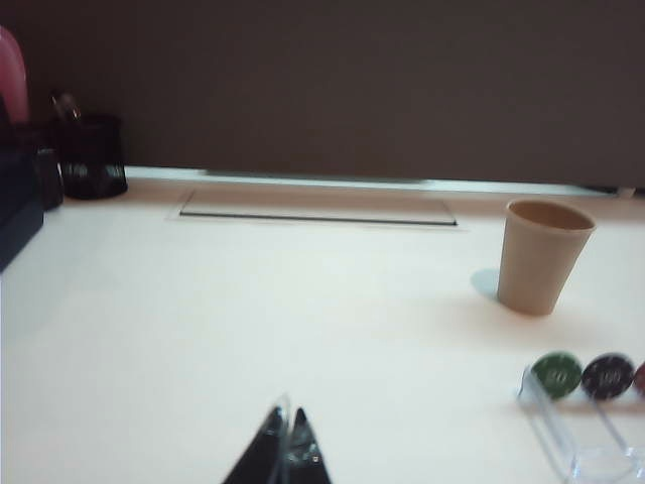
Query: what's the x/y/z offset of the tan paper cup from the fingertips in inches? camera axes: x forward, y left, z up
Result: 11.5, -7.6, 1.8
